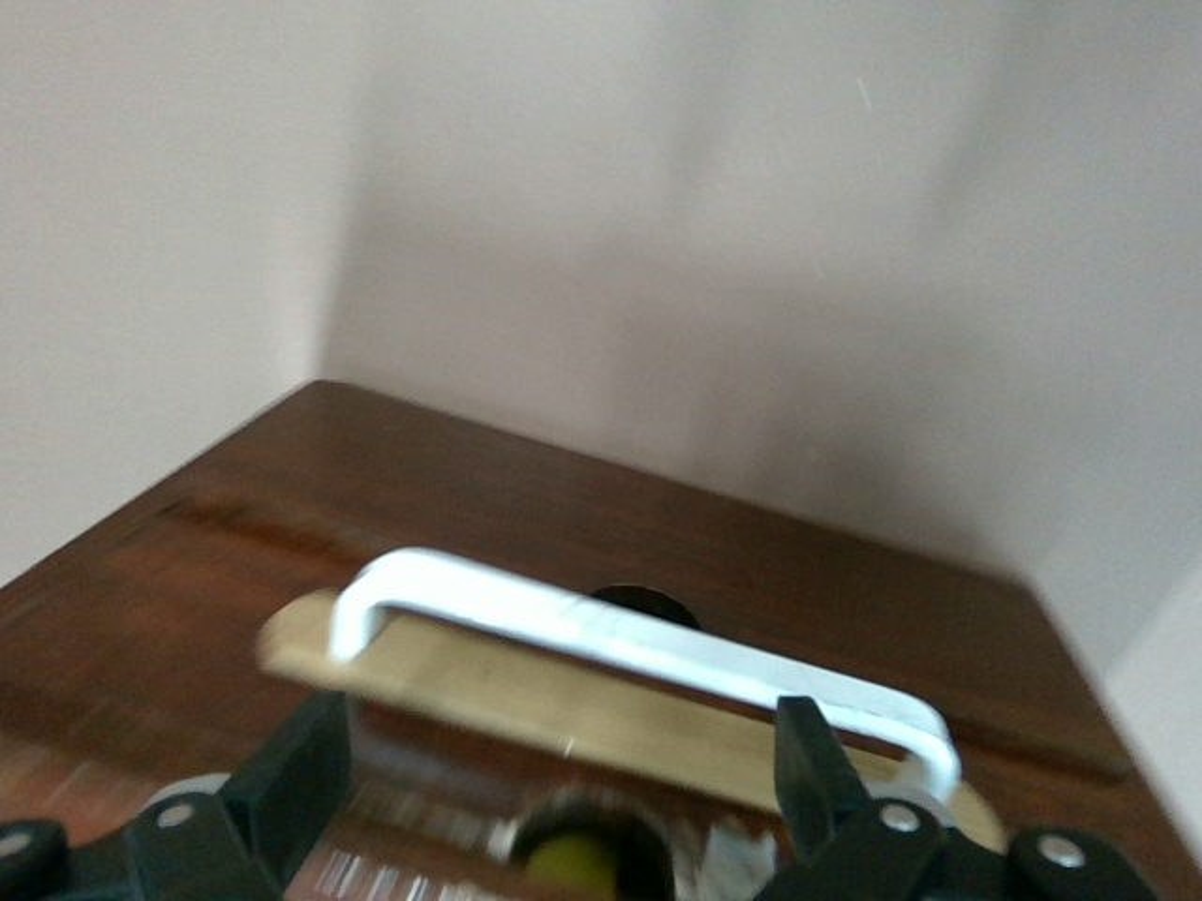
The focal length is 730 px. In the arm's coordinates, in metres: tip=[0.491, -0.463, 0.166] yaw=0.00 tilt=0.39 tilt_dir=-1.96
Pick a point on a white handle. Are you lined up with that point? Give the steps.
White handle: pixel (641, 637)
Spot straight below the gripper: (581, 660)
Offset right in the image ≈ 0.015 m
Offset up in the image ≈ 0.006 m
Image right, in the arm's axes = (cos(yaw), sin(yaw)) = (cos(0.00), sin(0.00)) = (1.000, 0.000)
Image up, in the arm's axes = (-sin(yaw), cos(yaw)) = (0.000, 1.000)
Move = offset right · image right + offset up · image up = 0.015 · (1.000, 0.000) + 0.006 · (0.000, 1.000) = (0.015, 0.006) m
New position = tip + move = (0.491, -0.463) + (0.015, 0.006) = (0.506, -0.457) m
Length of the move = √(0.015² + 0.006²) = 0.016 m
Lined up (within 0.02 m)? 0.016 < 0.02, so yes
